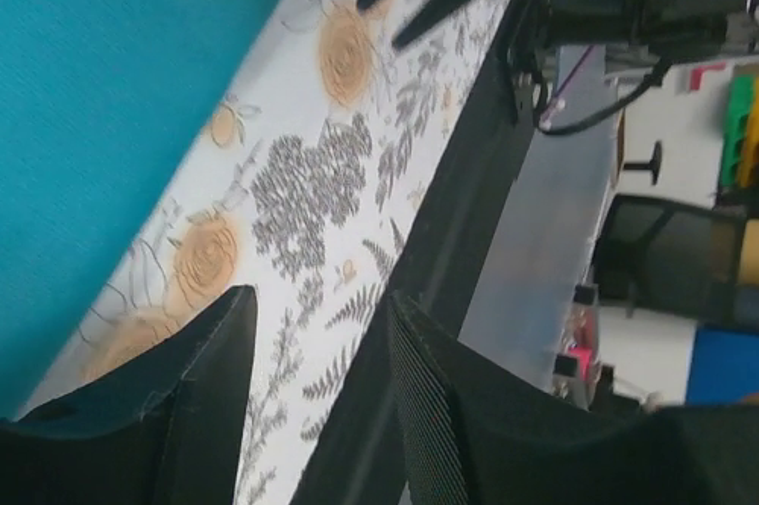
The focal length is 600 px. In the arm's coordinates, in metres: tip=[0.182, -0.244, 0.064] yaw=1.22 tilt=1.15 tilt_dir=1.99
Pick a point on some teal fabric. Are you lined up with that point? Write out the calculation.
Teal fabric: at (55, 14)
Spot straight below the gripper: (172, 270)
Error right in the image ≈ -0.040 m
Error up in the image ≈ 0.066 m
Image right, in the arm's axes = (cos(yaw), sin(yaw)) = (cos(1.22), sin(1.22)) = (0.344, 0.939)
Image up, in the arm's axes = (-sin(yaw), cos(yaw)) = (-0.939, 0.344)
Move = error right × image right + error up × image up = -0.040 × (0.344, 0.939) + 0.066 × (-0.939, 0.344) = (-0.076, -0.015) m
Goal = tip + move = (0.182, -0.244) + (-0.076, -0.015) = (0.106, -0.259) m
Length of the move = √((-0.076)² + (-0.015)²) = 0.077 m
Lined up (within 0.02 m)? 0.077 ≥ 0.02, so no
